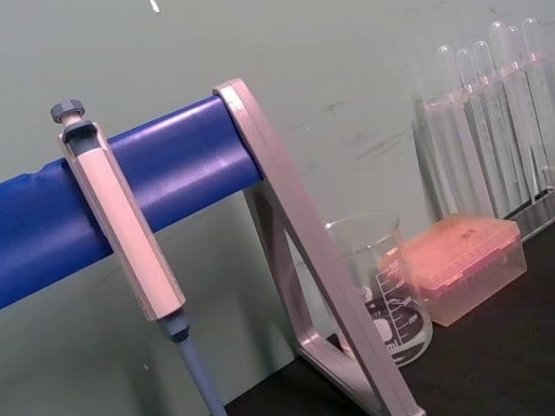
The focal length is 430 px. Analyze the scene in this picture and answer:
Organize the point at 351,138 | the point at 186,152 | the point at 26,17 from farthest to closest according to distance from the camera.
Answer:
the point at 351,138 > the point at 26,17 > the point at 186,152

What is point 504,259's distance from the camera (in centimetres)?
50.6

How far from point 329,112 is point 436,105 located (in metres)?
0.162

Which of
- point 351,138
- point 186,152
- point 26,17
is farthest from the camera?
point 351,138

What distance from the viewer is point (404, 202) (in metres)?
0.591

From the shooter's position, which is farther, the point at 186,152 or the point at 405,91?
the point at 405,91

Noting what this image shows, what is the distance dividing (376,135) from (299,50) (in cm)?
15.1

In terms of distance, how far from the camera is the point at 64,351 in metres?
0.435

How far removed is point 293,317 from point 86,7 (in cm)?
39.4

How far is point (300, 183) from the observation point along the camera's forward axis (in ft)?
1.045

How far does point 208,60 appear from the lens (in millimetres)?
470

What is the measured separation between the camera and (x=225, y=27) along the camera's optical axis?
0.474m

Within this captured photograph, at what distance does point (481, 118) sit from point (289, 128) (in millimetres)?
284

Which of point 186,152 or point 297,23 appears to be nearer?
point 186,152

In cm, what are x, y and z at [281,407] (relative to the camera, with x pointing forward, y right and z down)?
(46.1, 0.4, 21.6)

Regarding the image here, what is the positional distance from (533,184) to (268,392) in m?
0.493

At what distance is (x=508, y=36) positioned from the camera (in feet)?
2.039

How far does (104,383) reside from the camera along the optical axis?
0.454 meters

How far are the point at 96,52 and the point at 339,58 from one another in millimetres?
285

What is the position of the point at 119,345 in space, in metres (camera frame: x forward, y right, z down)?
(0.459, -0.172, 0.149)

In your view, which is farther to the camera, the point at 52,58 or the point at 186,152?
the point at 52,58

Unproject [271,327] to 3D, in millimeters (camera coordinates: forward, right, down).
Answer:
(522, -7, 146)

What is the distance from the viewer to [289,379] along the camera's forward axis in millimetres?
495
